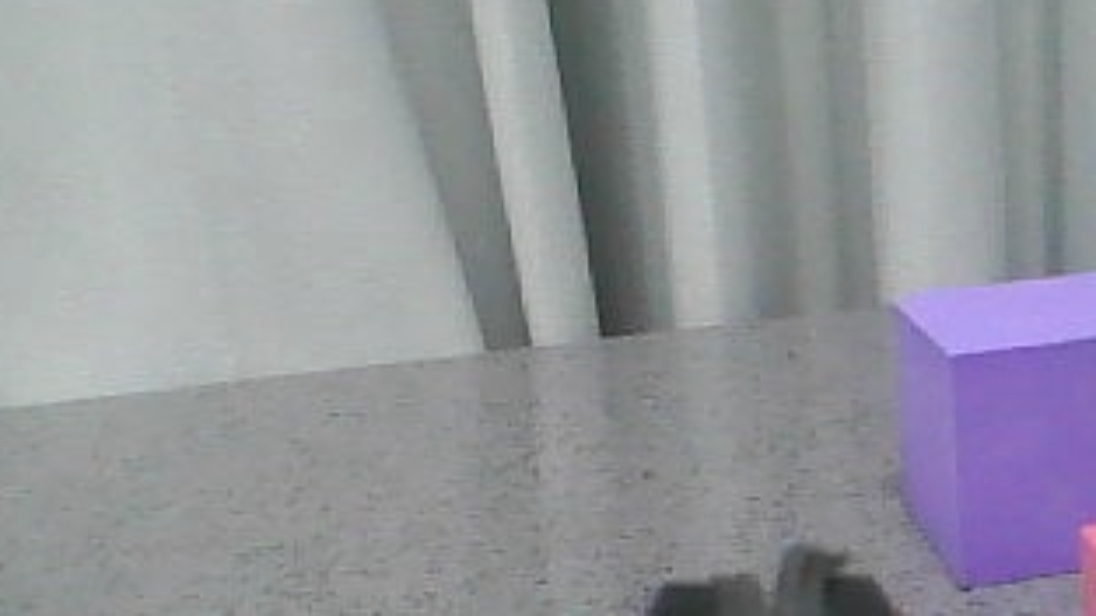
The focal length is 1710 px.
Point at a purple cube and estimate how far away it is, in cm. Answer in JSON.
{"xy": [1045, 386], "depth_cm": 41.0}
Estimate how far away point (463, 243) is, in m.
0.677
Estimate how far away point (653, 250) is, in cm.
69.1
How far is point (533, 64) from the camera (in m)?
0.645
